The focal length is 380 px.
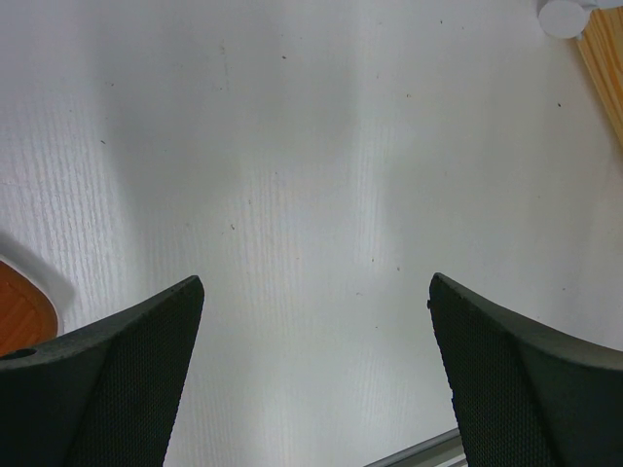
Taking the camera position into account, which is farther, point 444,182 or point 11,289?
point 444,182

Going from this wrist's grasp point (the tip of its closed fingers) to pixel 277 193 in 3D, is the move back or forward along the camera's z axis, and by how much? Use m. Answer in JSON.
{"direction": "forward", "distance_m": 0.108}

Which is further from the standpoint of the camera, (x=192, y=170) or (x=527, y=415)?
(x=192, y=170)

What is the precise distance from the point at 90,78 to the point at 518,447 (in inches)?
9.30

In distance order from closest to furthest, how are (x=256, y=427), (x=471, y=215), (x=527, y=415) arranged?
(x=527, y=415) → (x=256, y=427) → (x=471, y=215)

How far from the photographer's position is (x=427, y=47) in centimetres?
27.4

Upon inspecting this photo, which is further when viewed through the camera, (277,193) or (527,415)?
(277,193)

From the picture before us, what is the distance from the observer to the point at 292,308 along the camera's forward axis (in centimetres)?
28.8

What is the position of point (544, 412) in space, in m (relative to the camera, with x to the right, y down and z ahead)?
(0.044, 0.034, 0.073)

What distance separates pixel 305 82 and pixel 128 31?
103 millimetres

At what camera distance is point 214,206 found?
242 millimetres

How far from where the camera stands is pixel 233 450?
11.91 inches

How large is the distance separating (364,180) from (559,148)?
219mm

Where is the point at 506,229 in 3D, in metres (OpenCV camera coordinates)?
(0.182, -0.006, 0.364)

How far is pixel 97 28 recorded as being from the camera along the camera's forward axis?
0.630ft

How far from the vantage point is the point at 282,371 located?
0.30m

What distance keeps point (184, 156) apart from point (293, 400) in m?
0.21

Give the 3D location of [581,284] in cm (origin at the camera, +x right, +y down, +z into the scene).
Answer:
(31.4, 5.9, 44.8)

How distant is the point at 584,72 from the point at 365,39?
0.776ft

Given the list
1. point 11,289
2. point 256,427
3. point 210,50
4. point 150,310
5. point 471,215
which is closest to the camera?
point 150,310

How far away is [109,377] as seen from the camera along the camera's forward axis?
0.275 feet

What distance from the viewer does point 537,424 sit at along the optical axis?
0.07 metres

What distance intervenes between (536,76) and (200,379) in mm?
369

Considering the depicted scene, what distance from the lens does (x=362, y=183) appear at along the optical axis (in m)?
0.28

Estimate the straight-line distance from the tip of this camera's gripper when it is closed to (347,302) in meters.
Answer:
0.16

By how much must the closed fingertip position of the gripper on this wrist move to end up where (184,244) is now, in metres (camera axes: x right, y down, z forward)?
(-0.082, -0.013, 0.091)

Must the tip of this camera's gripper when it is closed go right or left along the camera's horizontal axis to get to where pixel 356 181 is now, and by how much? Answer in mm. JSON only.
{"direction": "right", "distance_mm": 31}
